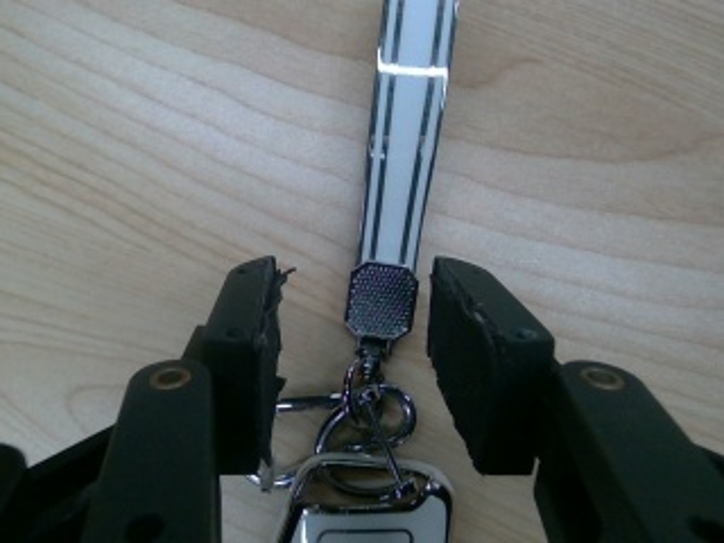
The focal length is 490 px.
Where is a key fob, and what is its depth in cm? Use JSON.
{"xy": [345, 510], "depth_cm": 10.4}
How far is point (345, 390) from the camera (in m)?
0.121
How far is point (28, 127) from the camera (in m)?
0.134
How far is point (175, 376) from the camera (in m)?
0.072
